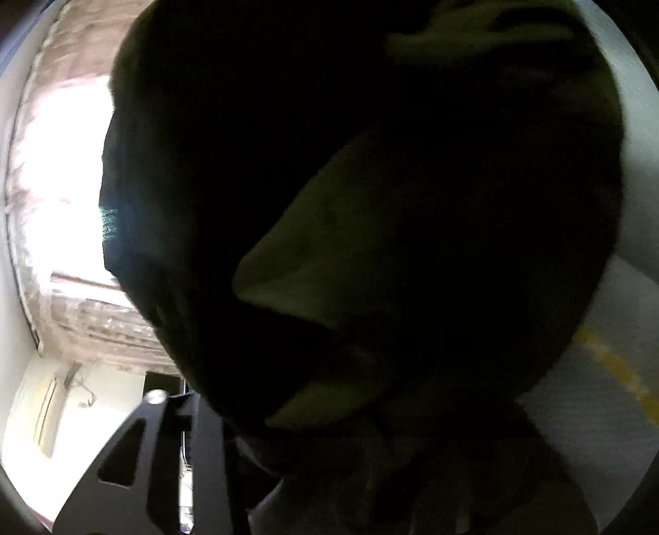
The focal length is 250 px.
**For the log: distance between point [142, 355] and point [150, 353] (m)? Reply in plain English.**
They're about 0.08m apart.

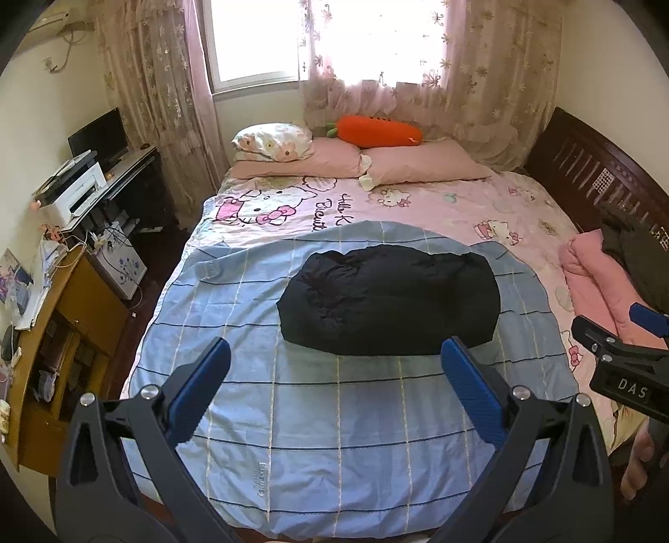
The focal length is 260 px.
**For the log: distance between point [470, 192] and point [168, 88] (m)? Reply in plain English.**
They're about 1.76m apart.

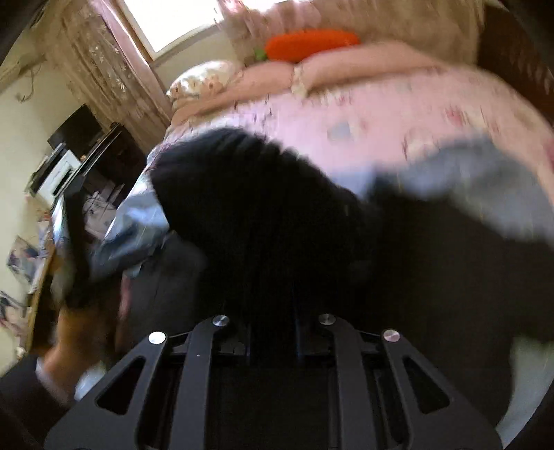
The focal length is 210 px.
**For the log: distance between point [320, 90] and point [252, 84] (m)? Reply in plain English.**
They're about 0.33m apart.

